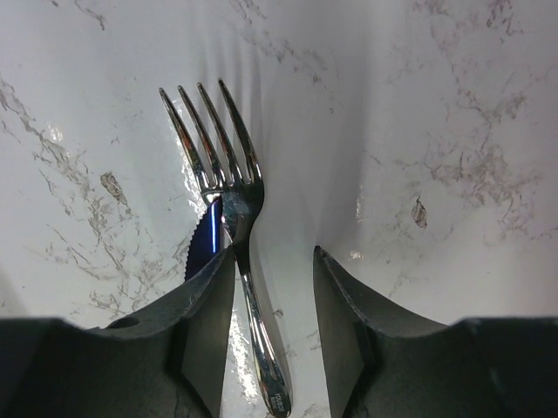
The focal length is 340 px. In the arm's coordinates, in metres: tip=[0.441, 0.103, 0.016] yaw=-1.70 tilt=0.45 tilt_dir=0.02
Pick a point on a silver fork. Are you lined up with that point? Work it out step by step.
Silver fork: at (243, 202)
Spot straight below the gripper: (273, 252)
Gap right in the picture: about -0.011 m
Gap up in the picture: about 0.025 m
Picture right, in the arm's axes = (cos(yaw), sin(yaw)) = (cos(-1.70), sin(-1.70)) = (-0.129, -0.992)
Picture up, in the arm's axes = (-sin(yaw), cos(yaw)) = (0.992, -0.129)
Move = gap right * picture right + gap up * picture up = -0.011 * (-0.129, -0.992) + 0.025 * (0.992, -0.129) = (0.026, 0.008) m
New position = tip + move = (0.441, 0.103) + (0.026, 0.008) = (0.467, 0.111) m
Distance to move = sqrt(0.026^2 + 0.008^2) = 0.027 m
Lined up (within 0.02 m)? 0.027 >= 0.02, so no
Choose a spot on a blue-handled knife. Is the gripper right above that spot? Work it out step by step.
Blue-handled knife: at (202, 245)
Spot straight below the gripper: (273, 252)
Gap right in the picture: about -0.031 m
Gap up in the picture: about 0.004 m
Picture right, in the arm's axes = (cos(yaw), sin(yaw)) = (cos(-1.70), sin(-1.70)) = (-0.129, -0.992)
Picture up, in the arm's axes = (-sin(yaw), cos(yaw)) = (0.992, -0.129)
Move = gap right * picture right + gap up * picture up = -0.031 * (-0.129, -0.992) + 0.004 * (0.992, -0.129) = (0.008, 0.030) m
New position = tip + move = (0.441, 0.103) + (0.008, 0.030) = (0.449, 0.133) m
Distance to move = sqrt(0.008^2 + 0.030^2) = 0.031 m
Lined up (within 0.02 m)? 0.031 >= 0.02, so no
